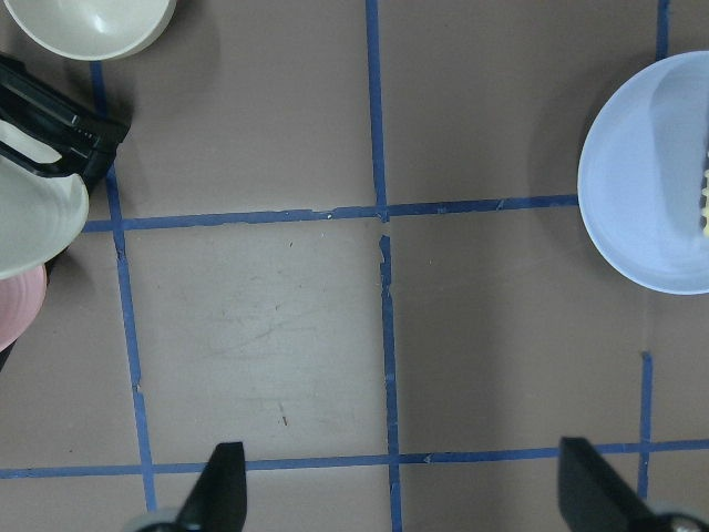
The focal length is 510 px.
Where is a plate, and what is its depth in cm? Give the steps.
Location: (644, 165)
Endpoints: (643, 70), (643, 285)
Size in the image = 285 - 70 = 215 px
Real size ≈ 17.9 cm
Depth = focal length × real size / size in the image = 510 × 17.9 / 215 = 42.5 cm
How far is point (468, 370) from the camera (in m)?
0.485
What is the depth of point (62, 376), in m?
0.491
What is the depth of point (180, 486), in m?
0.508
